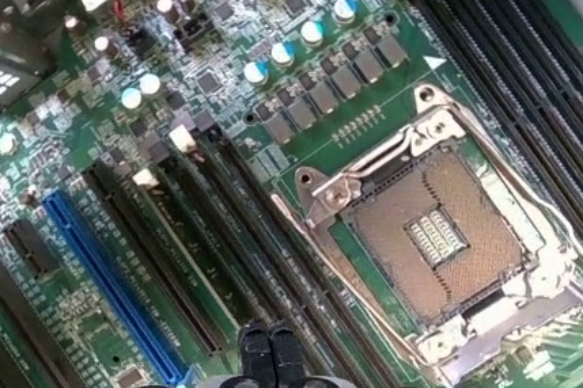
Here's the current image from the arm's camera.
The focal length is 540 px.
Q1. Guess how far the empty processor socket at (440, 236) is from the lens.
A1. 0.207 m

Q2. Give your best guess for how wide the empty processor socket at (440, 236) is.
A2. 0.049 m

